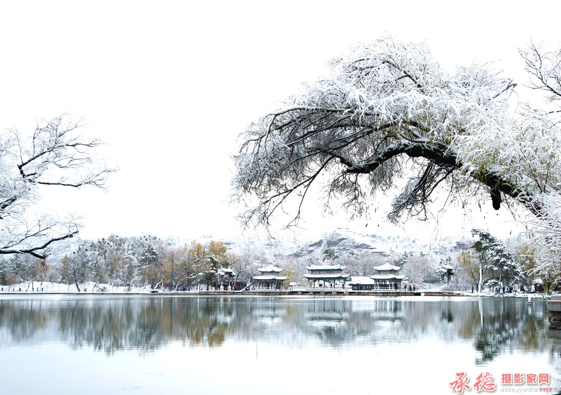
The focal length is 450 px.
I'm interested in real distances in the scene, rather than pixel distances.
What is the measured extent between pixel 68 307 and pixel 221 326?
47.7 ft

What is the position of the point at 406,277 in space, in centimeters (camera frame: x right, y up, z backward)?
(2111, -1341, -7638)

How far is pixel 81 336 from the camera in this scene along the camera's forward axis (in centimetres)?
1083

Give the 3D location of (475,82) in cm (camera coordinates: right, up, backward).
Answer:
(200, 118, -466)

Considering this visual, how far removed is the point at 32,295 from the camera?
158 ft

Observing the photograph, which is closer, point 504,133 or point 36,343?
point 504,133

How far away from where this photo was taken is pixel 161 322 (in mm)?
14070

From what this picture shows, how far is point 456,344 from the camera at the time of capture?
8.84 metres

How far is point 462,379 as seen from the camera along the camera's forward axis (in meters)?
5.32

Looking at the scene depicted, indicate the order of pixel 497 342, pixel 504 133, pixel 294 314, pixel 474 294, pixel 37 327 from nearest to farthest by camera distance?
pixel 504 133 < pixel 497 342 < pixel 37 327 < pixel 294 314 < pixel 474 294

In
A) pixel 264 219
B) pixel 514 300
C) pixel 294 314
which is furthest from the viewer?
pixel 514 300

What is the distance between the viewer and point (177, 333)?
11.2 m

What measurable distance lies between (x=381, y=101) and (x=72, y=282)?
70789 mm

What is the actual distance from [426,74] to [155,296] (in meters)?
45.4

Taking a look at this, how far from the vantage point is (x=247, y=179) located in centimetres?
439

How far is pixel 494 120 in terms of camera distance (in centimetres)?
369

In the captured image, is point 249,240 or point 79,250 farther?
point 79,250

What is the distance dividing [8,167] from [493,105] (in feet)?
29.7

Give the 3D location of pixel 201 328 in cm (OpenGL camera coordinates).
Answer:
(-211, -353, -1216)

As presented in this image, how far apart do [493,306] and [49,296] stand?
39716 millimetres

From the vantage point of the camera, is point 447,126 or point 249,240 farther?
point 249,240

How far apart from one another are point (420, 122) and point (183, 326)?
10.7 meters

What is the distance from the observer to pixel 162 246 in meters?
74.9
